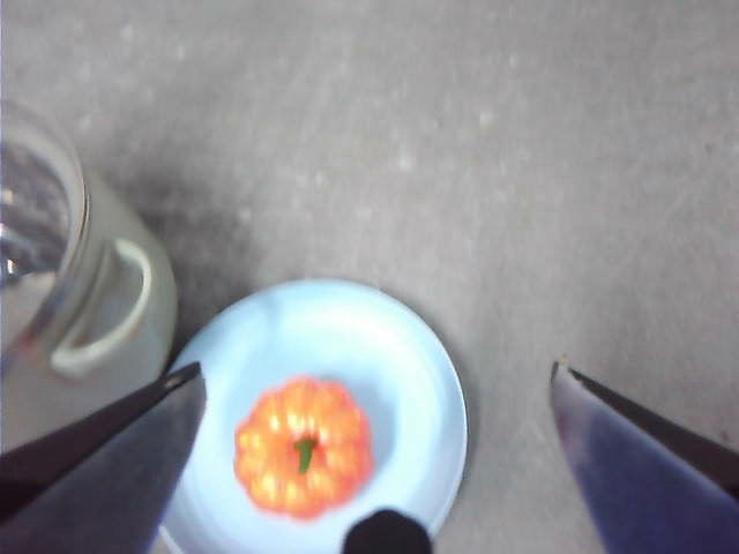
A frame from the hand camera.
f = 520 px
1. Give me the depth of the handle at 137,309.
[A] 26cm
[B] 48cm
[A]
2. how much the gripper must go left-right, up-down and front-back for touching the pumpkin at 304,448?
[A] left: 4cm, down: 12cm and forward: 11cm
[B] right: 4cm, up: 12cm and forward: 11cm
[C] right: 4cm, down: 12cm and forward: 11cm
[D] left: 4cm, up: 12cm and forward: 11cm
[A]
3. For alignment with the handle at 137,309, what lateral step should the arm take?
[A] right: 12cm
[B] left: 12cm
[B]
